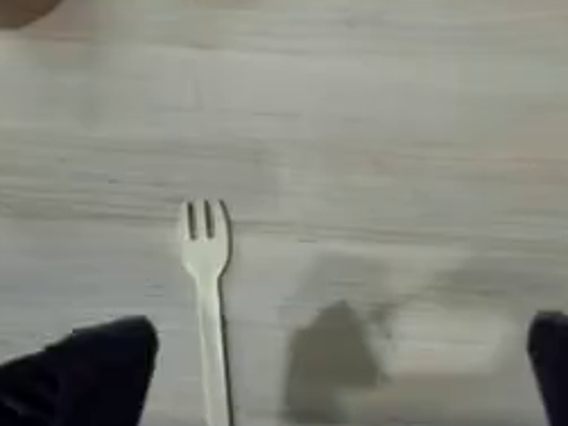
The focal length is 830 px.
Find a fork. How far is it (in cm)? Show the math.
Location: (202, 211)
Edge pixels: (204, 200), (204, 404)
Size in the image = 404 − 200 = 204 px
Real size ≈ 10.0 cm
Distance = focal length × real size / size in the image = 830 × 10.0 / 204 = 40.7 cm
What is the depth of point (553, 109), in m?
0.397
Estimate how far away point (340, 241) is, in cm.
40.4
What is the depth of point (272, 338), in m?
0.405
